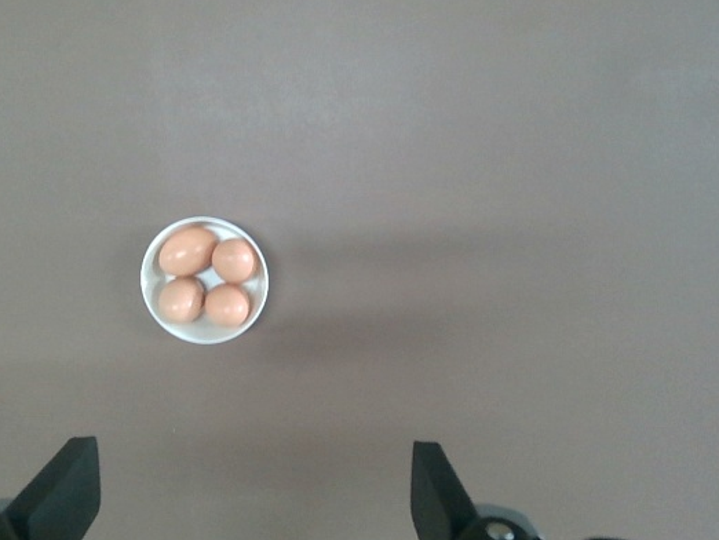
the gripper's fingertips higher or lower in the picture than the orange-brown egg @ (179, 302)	lower
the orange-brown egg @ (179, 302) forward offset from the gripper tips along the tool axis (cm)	33
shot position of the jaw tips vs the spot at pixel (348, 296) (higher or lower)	lower
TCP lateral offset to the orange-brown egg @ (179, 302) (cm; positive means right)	-9
